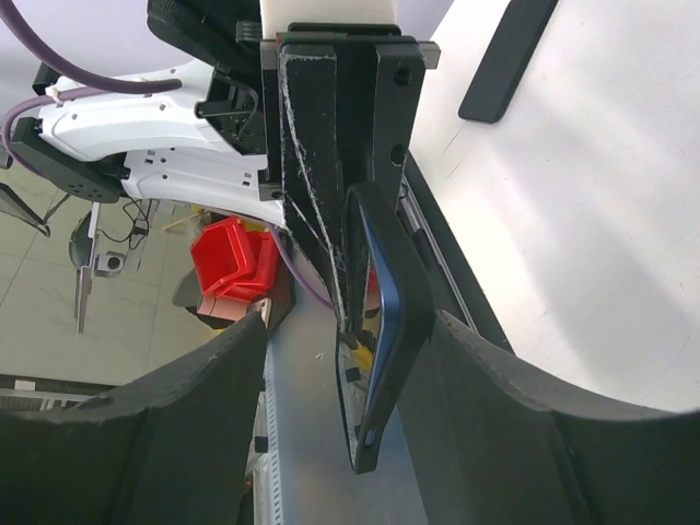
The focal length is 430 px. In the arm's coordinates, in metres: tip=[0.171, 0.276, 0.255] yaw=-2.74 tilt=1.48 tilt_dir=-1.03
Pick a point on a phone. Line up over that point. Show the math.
Phone: at (392, 292)
Going straight down, the gripper lands at: (683, 399)
Gap right in the picture ≈ 0.021 m (measured parallel to the ground, though from here the point appears left of the landing spot)
Gap up in the picture ≈ 0.002 m
Picture right, in the arm's axes = (cos(yaw), sin(yaw)) = (cos(-2.74), sin(-2.74)) = (-0.920, -0.391)
Picture up, in the arm's axes = (-sin(yaw), cos(yaw)) = (0.391, -0.920)
Move = gap right × picture right + gap up × picture up = 0.021 × (-0.920, -0.391) + 0.002 × (0.391, -0.920) = (-0.019, -0.010) m
New position = tip + move = (0.171, 0.276) + (-0.019, -0.010) = (0.152, 0.266) m
Distance to move = √((-0.019)² + (-0.010)²) = 0.021 m
Already lined up (within 0.02 m)? 0.021 ≥ 0.02, so no
